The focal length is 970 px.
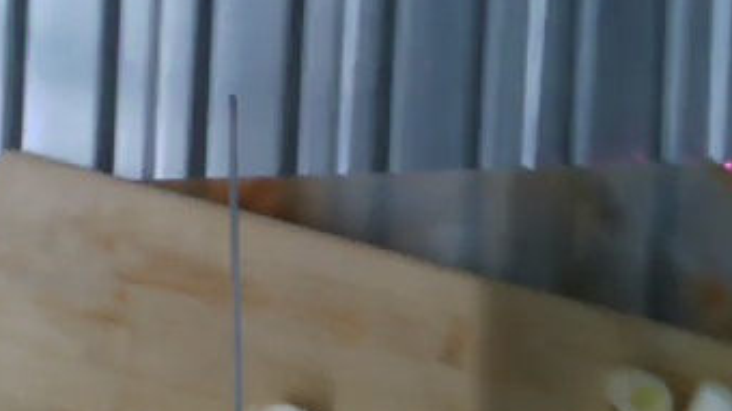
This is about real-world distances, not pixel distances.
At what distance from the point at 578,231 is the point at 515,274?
0.107 ft

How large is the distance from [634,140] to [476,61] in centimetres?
7.6

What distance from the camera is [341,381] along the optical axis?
0.397m

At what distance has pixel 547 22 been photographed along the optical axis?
1.437 ft

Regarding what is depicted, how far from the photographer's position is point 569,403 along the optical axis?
40.7 cm

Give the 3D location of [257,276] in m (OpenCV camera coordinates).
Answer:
(-0.044, 0.029, 0.396)

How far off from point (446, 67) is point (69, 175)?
167 mm

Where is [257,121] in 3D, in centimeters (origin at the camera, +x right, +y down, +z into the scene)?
(-4.7, -3.6, 41.9)

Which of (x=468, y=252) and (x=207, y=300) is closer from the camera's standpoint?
(x=207, y=300)

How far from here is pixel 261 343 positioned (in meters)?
0.394

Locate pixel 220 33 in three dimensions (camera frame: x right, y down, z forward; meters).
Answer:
(-0.063, -0.074, 0.420)

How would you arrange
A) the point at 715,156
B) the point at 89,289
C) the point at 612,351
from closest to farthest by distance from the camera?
the point at 89,289 < the point at 612,351 < the point at 715,156

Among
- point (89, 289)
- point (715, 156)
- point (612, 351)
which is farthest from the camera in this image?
point (715, 156)

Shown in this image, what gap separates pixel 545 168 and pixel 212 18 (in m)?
0.158

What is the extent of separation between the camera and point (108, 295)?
1.271 ft

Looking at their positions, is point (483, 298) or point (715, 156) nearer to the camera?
point (483, 298)

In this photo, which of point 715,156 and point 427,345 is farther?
point 715,156

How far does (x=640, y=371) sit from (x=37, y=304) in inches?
9.61

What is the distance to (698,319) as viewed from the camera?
43.4cm

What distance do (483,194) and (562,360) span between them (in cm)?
7.7

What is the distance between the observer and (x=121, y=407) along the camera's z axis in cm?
38.5

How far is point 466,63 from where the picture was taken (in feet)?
1.419

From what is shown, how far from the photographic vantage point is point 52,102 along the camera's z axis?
0.408 metres
